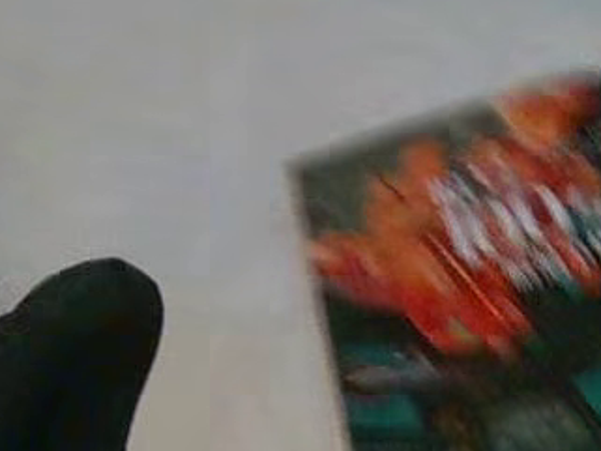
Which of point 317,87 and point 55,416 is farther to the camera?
point 317,87

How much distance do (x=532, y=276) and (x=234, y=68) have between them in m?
0.22

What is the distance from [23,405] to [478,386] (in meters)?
0.20

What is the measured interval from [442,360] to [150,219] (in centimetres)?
15.9

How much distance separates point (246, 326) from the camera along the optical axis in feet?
0.97

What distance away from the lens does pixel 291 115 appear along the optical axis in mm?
383

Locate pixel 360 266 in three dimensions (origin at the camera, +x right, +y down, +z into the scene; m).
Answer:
(0.023, 0.016, 0.290)

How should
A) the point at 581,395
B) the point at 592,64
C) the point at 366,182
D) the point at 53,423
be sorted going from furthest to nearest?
the point at 592,64 → the point at 366,182 → the point at 581,395 → the point at 53,423

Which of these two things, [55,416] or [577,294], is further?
[577,294]

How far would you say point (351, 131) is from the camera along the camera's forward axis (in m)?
0.36

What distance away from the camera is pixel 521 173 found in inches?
11.82

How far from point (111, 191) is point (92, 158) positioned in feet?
0.11

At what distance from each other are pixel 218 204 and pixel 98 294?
260mm

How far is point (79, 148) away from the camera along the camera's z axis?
1.348ft

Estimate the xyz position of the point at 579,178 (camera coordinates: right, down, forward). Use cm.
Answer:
(10.7, -1.8, 29.1)

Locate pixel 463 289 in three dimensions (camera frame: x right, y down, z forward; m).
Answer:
(0.058, 0.023, 0.273)

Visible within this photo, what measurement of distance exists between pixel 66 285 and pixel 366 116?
28.9cm

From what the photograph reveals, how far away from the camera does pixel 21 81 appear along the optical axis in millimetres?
475

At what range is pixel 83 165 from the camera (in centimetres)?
39.9

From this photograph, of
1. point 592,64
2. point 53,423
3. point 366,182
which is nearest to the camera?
point 53,423

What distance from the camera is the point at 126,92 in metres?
0.44

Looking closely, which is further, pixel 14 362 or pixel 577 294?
pixel 577 294

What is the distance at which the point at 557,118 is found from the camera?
12.31 inches
